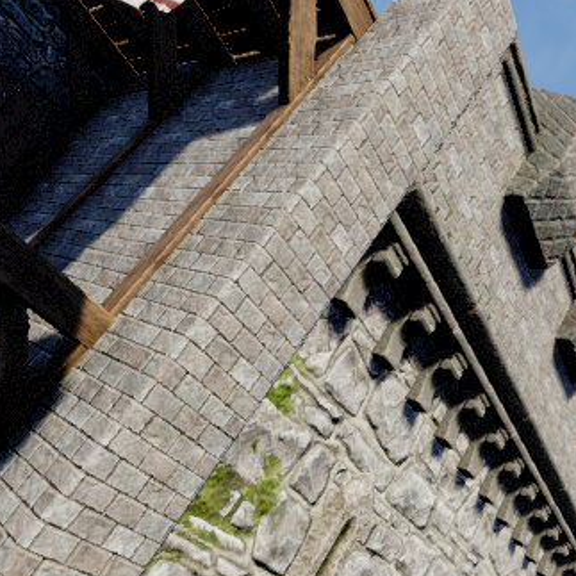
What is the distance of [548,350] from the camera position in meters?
8.50

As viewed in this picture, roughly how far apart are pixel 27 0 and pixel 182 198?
5655 millimetres

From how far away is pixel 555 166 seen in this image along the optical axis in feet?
22.2

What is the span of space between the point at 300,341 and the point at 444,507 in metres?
4.69

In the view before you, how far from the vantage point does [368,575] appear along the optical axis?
702cm

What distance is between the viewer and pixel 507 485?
9.37 metres

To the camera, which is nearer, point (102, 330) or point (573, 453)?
point (102, 330)

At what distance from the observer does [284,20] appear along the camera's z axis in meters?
5.94

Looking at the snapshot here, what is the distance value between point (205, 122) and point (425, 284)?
3.24m

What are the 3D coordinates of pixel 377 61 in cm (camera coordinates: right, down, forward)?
(92, -219, 573)

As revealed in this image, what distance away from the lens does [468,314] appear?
6.85 m

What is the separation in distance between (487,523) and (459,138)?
653 cm

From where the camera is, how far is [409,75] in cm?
550

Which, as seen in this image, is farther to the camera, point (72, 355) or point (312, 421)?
point (312, 421)

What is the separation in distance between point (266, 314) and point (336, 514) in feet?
9.53

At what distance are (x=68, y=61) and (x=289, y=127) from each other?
18.9 ft

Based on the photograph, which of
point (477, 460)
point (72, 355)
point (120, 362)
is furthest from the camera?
point (477, 460)

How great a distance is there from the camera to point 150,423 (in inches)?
165

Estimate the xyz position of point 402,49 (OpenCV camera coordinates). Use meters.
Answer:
(1.14, -2.28, 5.62)

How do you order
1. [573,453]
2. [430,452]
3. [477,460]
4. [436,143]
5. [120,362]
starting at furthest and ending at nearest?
[573,453]
[477,460]
[430,452]
[436,143]
[120,362]

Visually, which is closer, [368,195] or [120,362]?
[120,362]

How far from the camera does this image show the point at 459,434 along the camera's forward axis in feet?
26.3

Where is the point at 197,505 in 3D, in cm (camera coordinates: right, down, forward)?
(-79, 198, 516)
